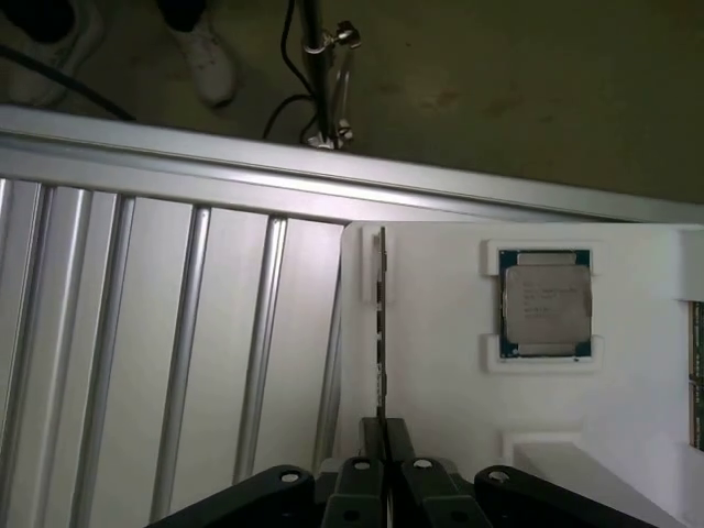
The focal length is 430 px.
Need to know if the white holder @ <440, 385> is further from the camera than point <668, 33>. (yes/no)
No.
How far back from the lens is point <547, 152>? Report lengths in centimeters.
109.8 centimeters.
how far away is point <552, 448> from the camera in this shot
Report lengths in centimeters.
21.2 centimeters.
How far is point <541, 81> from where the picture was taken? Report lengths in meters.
1.112 meters.
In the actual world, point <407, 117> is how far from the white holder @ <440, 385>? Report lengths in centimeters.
98.4 centimeters.
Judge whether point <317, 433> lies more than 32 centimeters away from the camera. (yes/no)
No.
